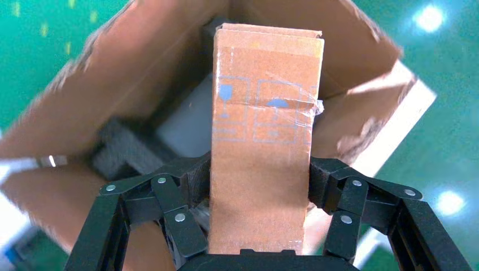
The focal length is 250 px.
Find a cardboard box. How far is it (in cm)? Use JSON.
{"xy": [268, 57], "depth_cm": 12.0}
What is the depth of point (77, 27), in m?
0.453
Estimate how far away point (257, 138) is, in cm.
12.6
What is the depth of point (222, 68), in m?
0.120
